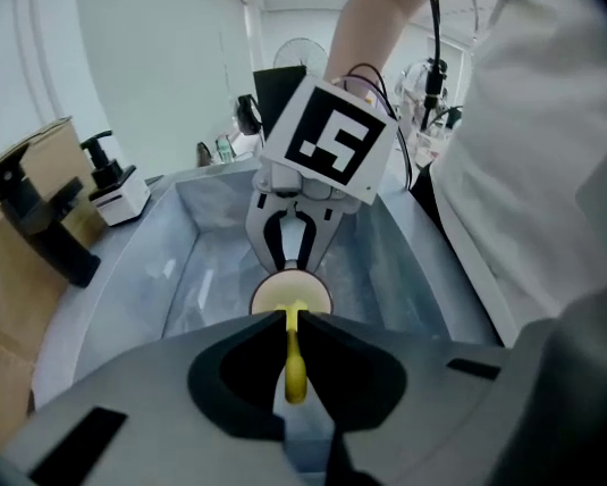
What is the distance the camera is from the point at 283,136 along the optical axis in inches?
3.95

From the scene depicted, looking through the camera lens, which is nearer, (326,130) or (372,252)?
(326,130)

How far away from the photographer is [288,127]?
0.096 meters

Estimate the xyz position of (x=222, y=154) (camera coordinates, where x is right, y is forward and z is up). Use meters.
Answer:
(-0.628, 1.151, 0.690)

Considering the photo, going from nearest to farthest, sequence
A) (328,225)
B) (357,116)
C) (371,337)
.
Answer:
(371,337)
(357,116)
(328,225)

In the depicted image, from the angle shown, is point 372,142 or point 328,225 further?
point 328,225

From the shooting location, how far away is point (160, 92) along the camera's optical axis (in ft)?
1.648

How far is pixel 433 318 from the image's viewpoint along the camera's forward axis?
123 mm

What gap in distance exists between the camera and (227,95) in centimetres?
135.4

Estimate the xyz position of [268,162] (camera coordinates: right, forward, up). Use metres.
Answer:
(-0.029, 0.133, 0.068)

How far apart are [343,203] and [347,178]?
0.142 ft

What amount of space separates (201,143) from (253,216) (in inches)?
45.33

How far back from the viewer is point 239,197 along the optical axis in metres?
0.307

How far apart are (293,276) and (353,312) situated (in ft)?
0.399

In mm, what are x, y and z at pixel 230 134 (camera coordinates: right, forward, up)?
(-781, 1551, 1182)

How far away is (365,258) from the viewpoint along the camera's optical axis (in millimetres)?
277

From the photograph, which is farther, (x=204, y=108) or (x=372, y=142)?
(x=204, y=108)

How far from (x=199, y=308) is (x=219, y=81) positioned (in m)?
2.001

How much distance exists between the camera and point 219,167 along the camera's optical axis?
0.288 m

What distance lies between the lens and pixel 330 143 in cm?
10.2

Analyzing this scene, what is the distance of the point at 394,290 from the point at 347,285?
81mm

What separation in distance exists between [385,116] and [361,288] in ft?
0.754

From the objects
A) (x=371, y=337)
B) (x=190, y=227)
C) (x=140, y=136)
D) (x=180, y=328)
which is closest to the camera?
(x=371, y=337)
